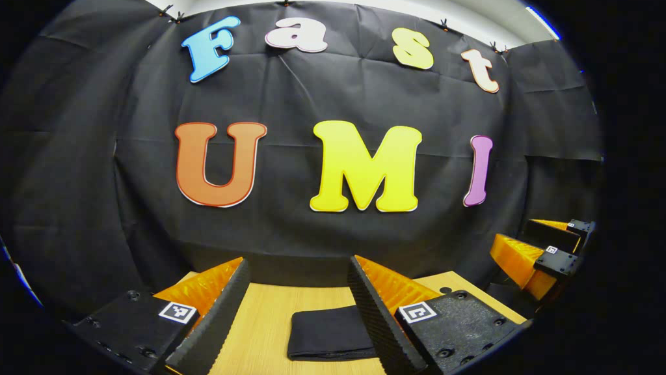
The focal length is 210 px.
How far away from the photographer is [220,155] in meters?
0.600

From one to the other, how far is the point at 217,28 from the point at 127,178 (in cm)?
82.1

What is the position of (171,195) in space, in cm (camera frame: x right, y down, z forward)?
(-56.5, 4.2, 57.4)

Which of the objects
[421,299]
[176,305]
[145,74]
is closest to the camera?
[176,305]

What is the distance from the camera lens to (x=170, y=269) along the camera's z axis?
2.040 ft

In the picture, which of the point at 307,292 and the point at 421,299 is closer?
the point at 421,299

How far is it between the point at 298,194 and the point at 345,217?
0.559 ft

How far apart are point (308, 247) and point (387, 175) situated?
1.219ft

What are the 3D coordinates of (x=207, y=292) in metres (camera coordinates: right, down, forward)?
(-0.065, 0.067, 0.085)

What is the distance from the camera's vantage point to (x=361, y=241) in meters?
0.673

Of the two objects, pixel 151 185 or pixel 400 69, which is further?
pixel 400 69

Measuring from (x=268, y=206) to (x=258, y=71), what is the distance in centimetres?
54.1

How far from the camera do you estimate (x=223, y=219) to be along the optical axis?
2.012 feet

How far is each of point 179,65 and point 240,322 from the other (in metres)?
1.086

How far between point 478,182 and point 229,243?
3.180 feet

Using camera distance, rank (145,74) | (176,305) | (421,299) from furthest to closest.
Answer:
(145,74) > (421,299) > (176,305)

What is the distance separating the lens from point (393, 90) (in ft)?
2.178

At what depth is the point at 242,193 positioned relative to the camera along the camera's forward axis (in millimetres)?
618

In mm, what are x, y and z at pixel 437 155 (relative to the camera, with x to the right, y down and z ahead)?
(387, -126, 691)

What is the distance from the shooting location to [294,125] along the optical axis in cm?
62.8

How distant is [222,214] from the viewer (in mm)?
611

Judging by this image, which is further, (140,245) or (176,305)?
(140,245)

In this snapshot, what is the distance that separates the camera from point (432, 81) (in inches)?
27.31
